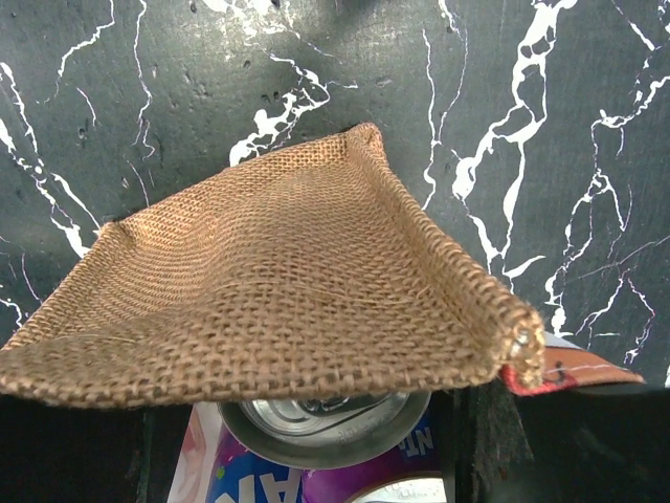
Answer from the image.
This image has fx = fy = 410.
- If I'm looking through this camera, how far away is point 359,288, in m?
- Around 0.090 m
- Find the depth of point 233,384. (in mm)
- Around 68 mm
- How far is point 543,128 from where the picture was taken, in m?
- Around 0.195 m
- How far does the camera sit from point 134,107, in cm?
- Around 17.6 cm
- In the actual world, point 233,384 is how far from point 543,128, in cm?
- Around 19.1 cm
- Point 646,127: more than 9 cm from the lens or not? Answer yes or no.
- Yes
